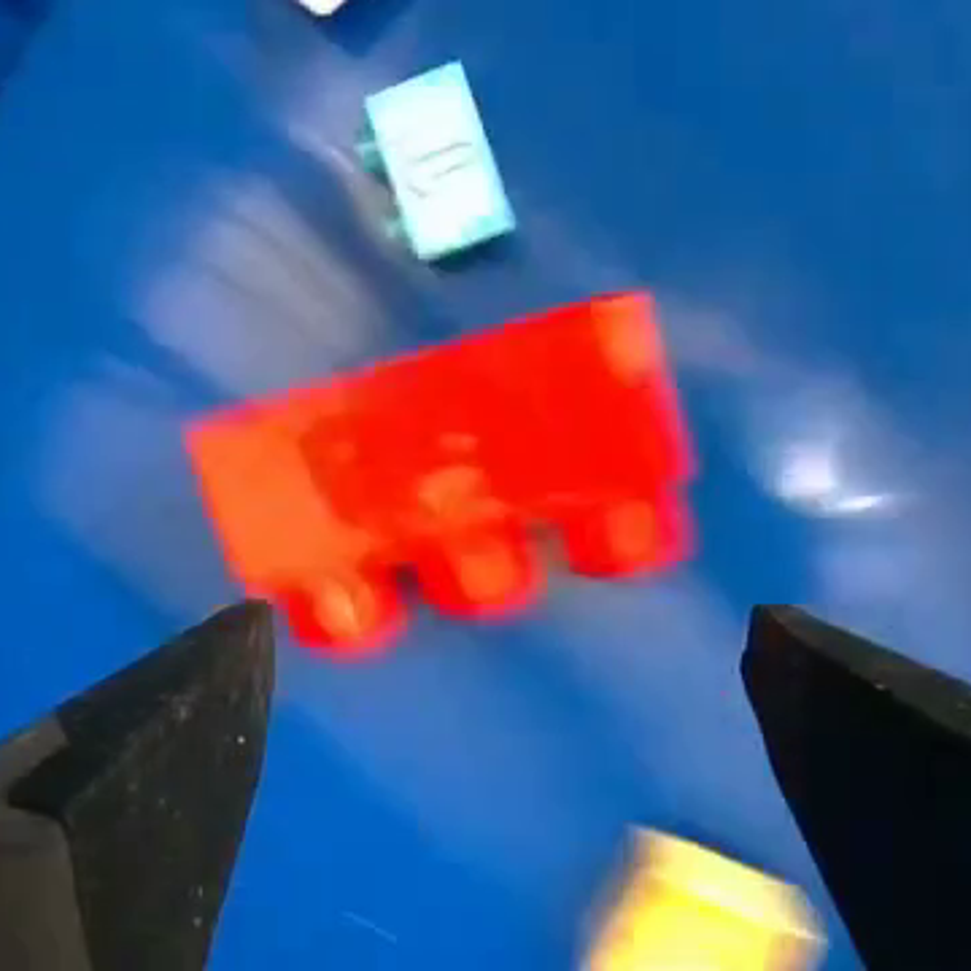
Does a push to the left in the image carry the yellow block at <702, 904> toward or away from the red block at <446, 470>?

toward

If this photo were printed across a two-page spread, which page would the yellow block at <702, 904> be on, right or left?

right

